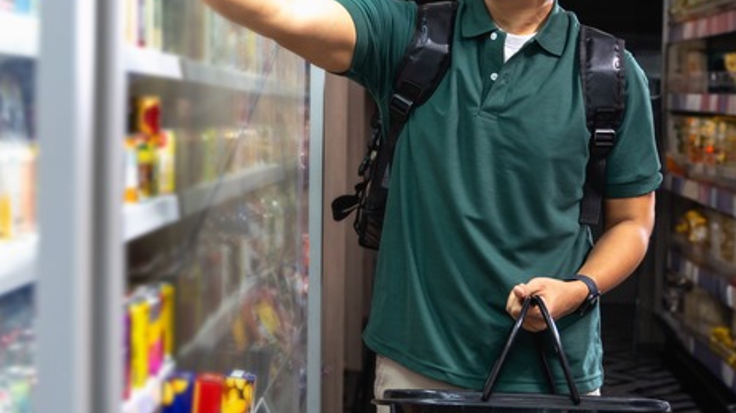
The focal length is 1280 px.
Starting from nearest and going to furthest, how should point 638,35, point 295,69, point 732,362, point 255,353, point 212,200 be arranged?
point 212,200 → point 255,353 → point 295,69 → point 732,362 → point 638,35

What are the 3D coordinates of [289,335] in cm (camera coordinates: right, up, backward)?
(-18, -29, -291)

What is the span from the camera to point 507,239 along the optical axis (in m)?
2.30

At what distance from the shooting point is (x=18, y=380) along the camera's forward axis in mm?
1405

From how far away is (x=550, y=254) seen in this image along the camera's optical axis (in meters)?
2.33

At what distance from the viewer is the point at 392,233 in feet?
7.78

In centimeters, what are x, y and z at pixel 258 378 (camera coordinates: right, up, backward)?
(-20, -31, -230)

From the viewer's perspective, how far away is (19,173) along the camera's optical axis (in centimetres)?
137

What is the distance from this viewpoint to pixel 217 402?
1795 millimetres

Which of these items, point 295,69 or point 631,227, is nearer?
point 631,227

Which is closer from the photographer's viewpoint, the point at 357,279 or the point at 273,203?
the point at 273,203

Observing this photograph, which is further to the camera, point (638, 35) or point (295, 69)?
point (638, 35)

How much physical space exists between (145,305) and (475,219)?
3.18 feet

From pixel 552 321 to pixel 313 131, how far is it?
1289 millimetres

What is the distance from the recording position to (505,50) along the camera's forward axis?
2348 mm

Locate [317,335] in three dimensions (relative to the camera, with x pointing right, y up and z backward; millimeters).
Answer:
(-136, -349, -3466)

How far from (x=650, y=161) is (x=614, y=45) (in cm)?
25

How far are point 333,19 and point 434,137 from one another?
29cm

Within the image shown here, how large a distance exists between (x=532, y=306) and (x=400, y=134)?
0.40 metres

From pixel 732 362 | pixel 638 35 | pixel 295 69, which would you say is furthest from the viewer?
pixel 638 35

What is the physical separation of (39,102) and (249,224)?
47.9 inches

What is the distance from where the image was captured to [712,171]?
6.25 m

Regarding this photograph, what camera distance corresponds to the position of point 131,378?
55.1 inches
